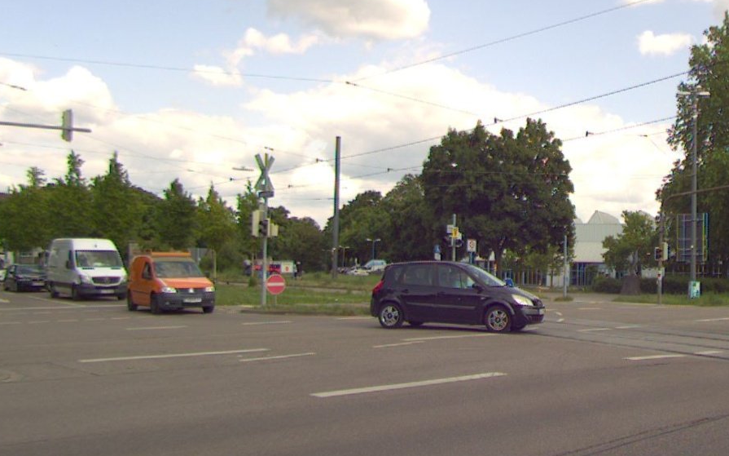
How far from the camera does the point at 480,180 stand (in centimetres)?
5715

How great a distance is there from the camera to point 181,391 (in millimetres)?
9060

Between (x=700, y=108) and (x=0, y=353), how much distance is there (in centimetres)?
4522

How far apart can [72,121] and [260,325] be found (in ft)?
35.9

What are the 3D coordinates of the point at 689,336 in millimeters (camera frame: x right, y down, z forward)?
(6743, 2169, 15775)

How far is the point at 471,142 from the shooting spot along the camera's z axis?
198ft

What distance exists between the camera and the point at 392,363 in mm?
11106

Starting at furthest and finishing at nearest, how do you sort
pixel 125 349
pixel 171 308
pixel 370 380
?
1. pixel 171 308
2. pixel 125 349
3. pixel 370 380

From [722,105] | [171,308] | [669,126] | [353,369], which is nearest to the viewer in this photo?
[353,369]

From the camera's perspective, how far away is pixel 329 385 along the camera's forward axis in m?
9.31

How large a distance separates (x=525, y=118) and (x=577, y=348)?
168 feet

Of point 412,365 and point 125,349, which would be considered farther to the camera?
point 125,349

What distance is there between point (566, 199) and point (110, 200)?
108ft

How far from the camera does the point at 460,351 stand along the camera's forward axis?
41.5ft

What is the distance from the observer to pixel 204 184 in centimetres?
5772

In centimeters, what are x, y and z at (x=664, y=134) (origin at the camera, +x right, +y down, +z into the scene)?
(2126, -648, 5457)

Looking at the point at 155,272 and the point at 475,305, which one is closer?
the point at 475,305

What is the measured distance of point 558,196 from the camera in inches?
2283

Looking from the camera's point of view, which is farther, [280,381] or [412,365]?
[412,365]

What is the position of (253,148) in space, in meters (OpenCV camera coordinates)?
(-3.71, -2.65, 29.36)

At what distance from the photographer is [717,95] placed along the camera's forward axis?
4743cm

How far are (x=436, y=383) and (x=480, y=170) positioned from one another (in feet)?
163

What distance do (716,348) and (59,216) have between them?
43.7 m
